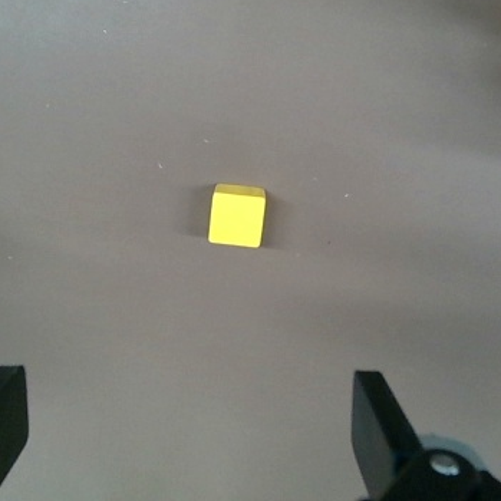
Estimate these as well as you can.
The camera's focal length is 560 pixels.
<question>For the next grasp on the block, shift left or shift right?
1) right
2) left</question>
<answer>1) right</answer>
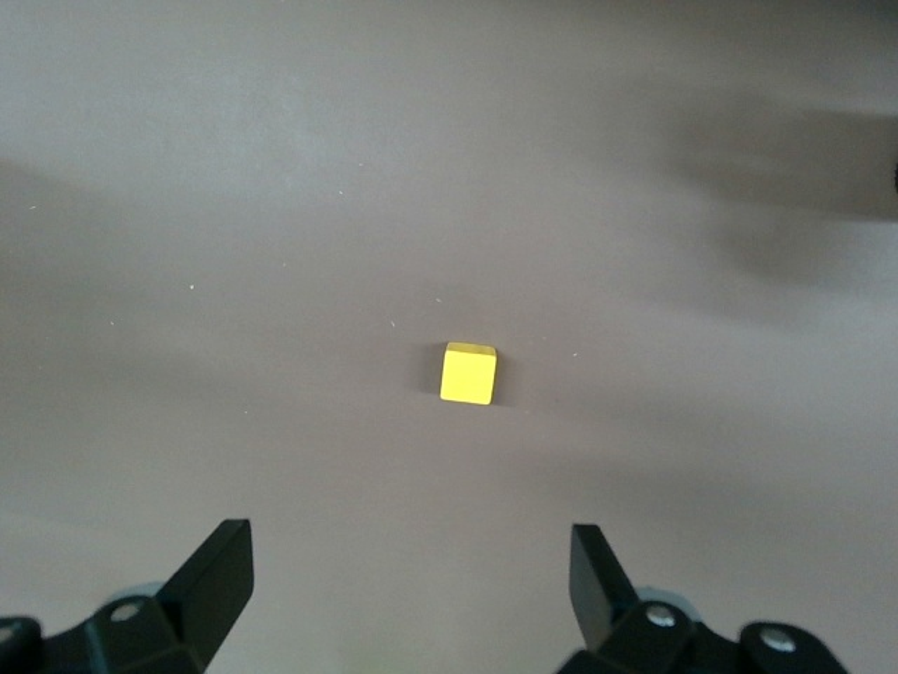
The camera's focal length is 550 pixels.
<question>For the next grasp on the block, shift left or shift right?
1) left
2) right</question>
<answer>2) right</answer>
